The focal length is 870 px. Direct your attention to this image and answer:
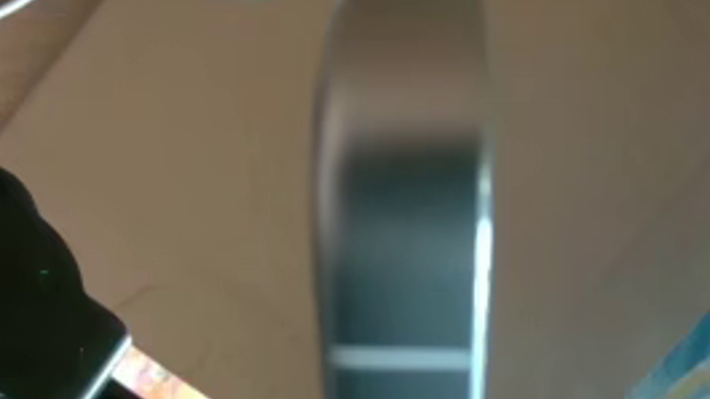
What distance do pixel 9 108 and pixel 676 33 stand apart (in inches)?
28.97

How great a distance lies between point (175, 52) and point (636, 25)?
514 mm

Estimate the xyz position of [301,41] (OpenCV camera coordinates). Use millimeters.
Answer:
(-57, -172, 978)

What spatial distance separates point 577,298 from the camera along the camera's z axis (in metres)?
1.044

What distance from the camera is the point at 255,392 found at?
3.474ft

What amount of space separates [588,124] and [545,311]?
0.761ft

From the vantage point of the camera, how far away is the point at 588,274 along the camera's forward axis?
3.407 feet

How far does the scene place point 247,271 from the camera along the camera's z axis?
1027mm

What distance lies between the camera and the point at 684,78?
994mm

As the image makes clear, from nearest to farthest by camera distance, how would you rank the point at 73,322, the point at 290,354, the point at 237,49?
the point at 73,322, the point at 237,49, the point at 290,354

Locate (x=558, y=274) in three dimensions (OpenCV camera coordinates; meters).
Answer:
(0.247, 0.092, 1.038)

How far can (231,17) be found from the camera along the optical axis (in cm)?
97.3

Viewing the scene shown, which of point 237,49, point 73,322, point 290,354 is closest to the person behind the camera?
point 73,322

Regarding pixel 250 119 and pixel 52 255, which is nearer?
pixel 52 255

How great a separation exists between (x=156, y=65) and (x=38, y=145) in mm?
160

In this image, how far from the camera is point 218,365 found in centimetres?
105.0

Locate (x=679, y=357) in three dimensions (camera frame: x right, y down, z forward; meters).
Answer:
(1.071, 0.522, 2.776)

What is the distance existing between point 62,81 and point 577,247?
2.023 ft

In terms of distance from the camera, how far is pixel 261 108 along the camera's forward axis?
3.249 feet

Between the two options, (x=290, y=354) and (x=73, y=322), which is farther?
(x=290, y=354)

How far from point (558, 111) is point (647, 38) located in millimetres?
128

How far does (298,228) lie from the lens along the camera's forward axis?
3.342 ft
